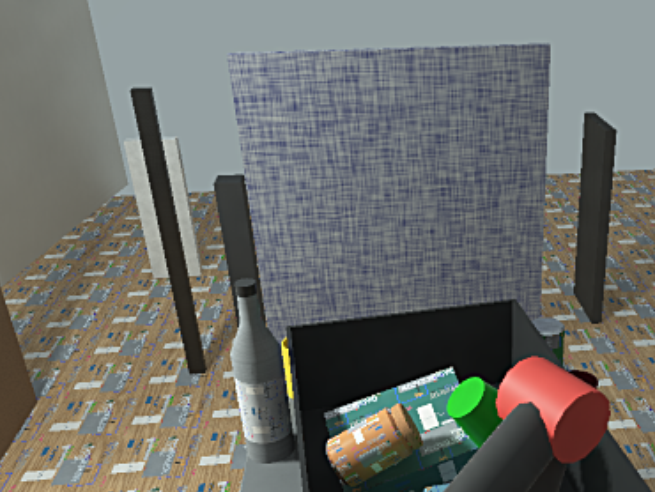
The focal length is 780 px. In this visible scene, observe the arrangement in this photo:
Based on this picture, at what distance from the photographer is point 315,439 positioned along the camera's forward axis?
1.303 m

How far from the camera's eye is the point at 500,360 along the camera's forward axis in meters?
1.388

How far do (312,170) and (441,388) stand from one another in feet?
2.023

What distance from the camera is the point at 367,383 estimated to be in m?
1.379

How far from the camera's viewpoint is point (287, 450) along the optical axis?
126.8cm

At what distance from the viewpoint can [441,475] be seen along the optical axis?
1061 mm

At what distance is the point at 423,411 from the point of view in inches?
44.08

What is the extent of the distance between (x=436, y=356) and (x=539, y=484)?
0.767 m

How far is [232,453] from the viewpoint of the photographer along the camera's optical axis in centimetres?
287.1

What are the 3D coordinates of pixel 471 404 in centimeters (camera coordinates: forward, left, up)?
(96.3, -17.9, -20.0)

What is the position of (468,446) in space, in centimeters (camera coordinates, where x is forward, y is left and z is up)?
(104.8, -19.1, -27.8)

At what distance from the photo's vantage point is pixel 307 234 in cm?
165.7
